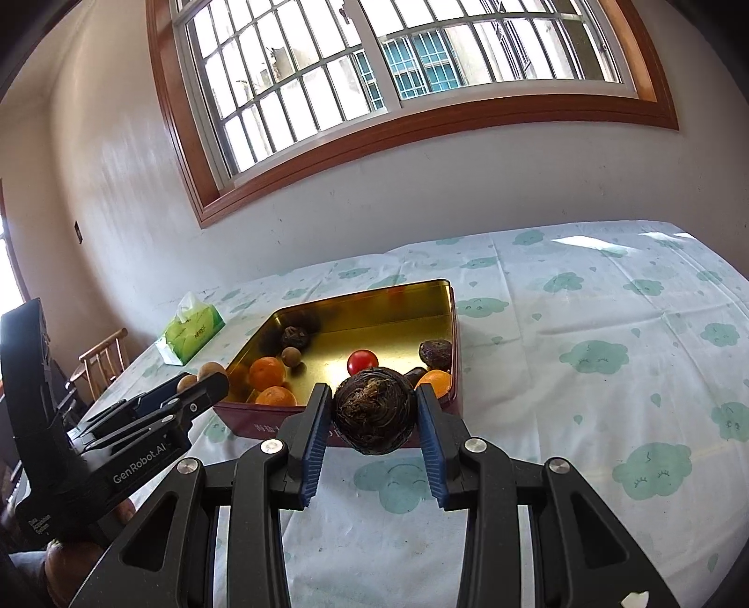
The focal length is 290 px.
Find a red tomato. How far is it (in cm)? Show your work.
Location: (360, 359)
Edges: (347, 366), (375, 355)
Size in pixels = sqrt((375 - 347)^2 + (366 - 355)^2) = 30 px
Physical size: about 2.9 cm
Depth = focal length * physical size / size in pixels = 290 * 2.9 / 30 = 28.0 cm
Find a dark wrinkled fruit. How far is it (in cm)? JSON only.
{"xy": [373, 404], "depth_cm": 10.5}
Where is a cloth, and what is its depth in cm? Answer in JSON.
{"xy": [604, 340], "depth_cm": 20.9}
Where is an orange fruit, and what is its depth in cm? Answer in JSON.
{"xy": [266, 372], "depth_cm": 29.1}
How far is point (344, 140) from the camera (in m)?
0.601
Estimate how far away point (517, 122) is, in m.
0.456
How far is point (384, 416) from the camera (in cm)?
10.4
